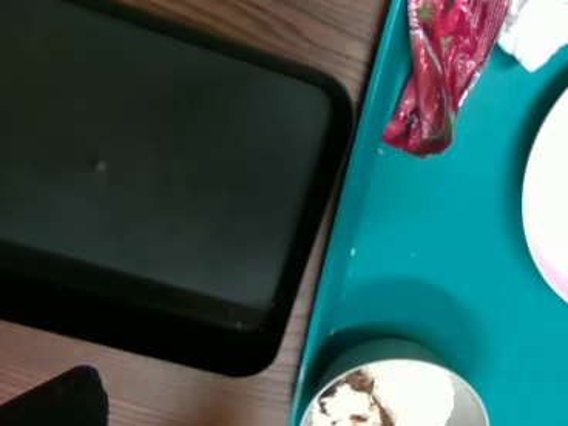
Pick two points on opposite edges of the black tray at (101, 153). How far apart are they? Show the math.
True size ≈ 19.3 cm
Edges: (32, 325), (111, 2)
Apparent size = sqrt((111 - 32)^2 + (325 - 2)^2) = 333 px
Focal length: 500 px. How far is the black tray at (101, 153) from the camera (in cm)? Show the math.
Depth = focal length * true size / apparent size = 500 * 19.3 / 333 = 29.0 cm
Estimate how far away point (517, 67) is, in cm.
29.6
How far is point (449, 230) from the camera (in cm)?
32.4
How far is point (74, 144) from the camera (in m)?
0.293
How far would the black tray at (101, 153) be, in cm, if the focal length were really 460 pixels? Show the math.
Depth = focal length * true size / apparent size = 460 * 19.3 / 333 = 26.7 cm
